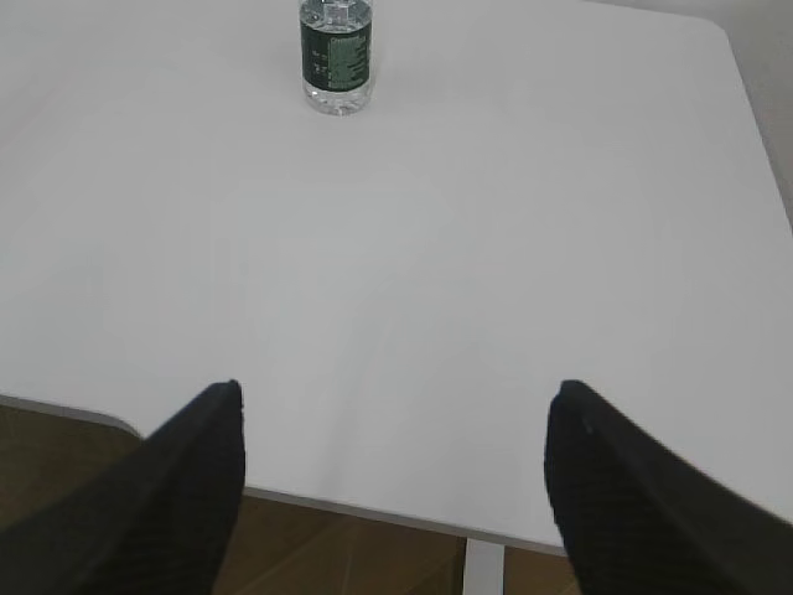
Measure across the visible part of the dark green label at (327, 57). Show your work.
True size ≈ 5.4 cm
Opposite edges: (302, 57), (368, 57)
Size in the image = 368 − 302 = 66 px
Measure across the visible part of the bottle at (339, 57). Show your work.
True size ≈ 5.5 cm
Opposite edges: (302, 57), (369, 57)
Size in the image = 369 − 302 = 67 px
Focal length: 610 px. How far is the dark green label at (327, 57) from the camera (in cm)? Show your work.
Depth = focal length × true size ÷ size in the image = 610 × 5.4 ÷ 66 = 49.9 cm
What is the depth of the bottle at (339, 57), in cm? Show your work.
Depth = focal length × true size ÷ size in the image = 610 × 5.5 ÷ 67 = 50.1 cm
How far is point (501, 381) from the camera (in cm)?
38.2
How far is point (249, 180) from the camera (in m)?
0.479
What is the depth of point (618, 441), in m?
0.091
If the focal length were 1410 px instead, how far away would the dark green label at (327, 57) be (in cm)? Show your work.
Depth = focal length × true size ÷ size in the image = 1410 × 5.4 ÷ 66 = 115.4 cm
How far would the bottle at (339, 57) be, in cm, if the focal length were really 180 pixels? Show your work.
Depth = focal length × true size ÷ size in the image = 180 × 5.5 ÷ 67 = 14.8 cm
